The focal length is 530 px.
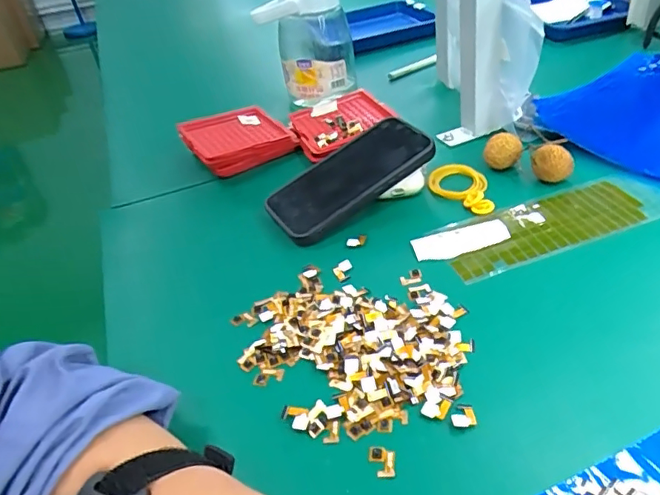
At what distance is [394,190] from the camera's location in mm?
490

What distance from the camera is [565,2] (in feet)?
3.113

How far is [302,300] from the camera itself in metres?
0.408

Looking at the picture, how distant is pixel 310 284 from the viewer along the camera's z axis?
1.396ft

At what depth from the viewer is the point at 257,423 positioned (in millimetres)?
328

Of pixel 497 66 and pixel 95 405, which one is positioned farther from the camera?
pixel 497 66

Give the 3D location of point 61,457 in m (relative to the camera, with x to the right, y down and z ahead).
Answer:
(-0.122, 0.095, 0.251)

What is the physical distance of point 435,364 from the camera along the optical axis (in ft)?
1.118

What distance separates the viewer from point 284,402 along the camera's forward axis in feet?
1.110

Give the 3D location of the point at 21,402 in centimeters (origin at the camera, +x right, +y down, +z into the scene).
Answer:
(-14.6, 7.4, 26.3)

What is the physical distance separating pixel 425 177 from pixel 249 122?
22.3cm

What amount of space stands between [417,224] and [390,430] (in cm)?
20.9

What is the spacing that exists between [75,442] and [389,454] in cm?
16.0

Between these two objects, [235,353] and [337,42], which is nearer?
[235,353]

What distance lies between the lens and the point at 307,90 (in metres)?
0.671

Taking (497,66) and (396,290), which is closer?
(396,290)

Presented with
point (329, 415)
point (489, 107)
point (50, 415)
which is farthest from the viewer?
point (489, 107)

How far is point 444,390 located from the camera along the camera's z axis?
1.074 ft

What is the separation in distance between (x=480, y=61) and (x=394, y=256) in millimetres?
231

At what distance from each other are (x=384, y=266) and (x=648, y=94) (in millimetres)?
452

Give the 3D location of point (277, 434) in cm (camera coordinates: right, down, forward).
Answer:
(-3.1, 11.1, 32.0)

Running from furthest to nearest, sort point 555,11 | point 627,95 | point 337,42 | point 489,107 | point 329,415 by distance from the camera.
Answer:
point 555,11
point 337,42
point 627,95
point 489,107
point 329,415

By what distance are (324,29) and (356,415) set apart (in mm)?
534
